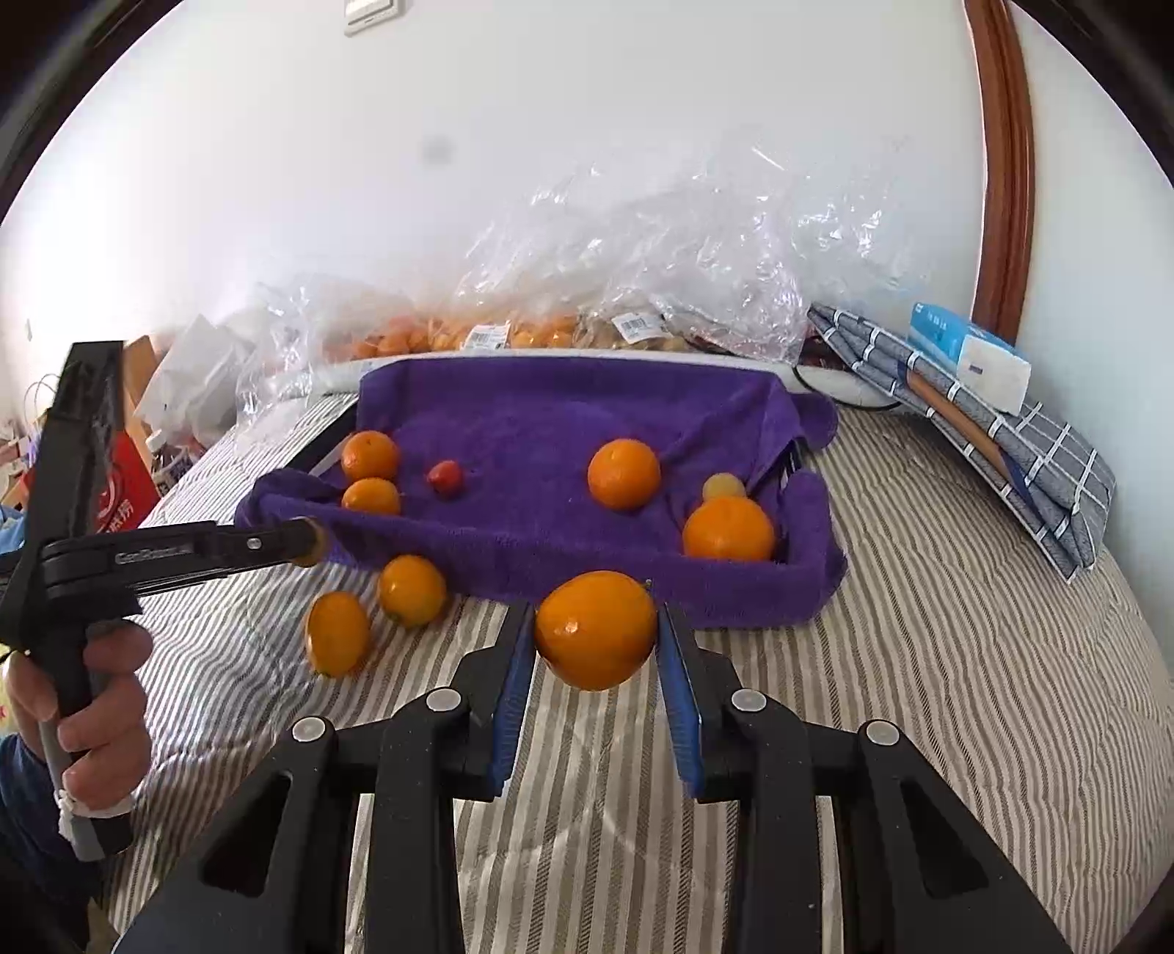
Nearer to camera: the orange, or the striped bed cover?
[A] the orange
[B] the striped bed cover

A

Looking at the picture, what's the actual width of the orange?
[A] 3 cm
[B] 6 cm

A

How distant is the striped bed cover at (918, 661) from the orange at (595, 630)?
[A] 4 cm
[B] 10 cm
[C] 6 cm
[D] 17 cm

D

